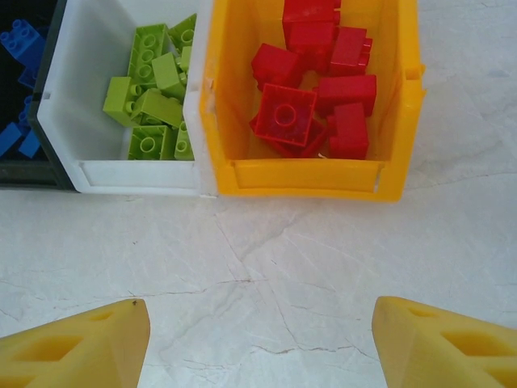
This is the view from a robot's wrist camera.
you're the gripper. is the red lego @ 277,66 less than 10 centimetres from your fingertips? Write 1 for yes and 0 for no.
0
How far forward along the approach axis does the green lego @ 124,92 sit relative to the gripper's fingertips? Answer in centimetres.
approximately 20.3 centimetres
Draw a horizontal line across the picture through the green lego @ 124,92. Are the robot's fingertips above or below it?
below
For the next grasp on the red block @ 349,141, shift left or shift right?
right
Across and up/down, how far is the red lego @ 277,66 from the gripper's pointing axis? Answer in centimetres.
right: 1.4 centimetres, then up: 5.4 centimetres
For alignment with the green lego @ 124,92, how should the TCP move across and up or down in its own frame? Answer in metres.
left: 0.110 metres, then up: 0.033 metres
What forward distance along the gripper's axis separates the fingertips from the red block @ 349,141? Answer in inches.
approximately 5.3 inches
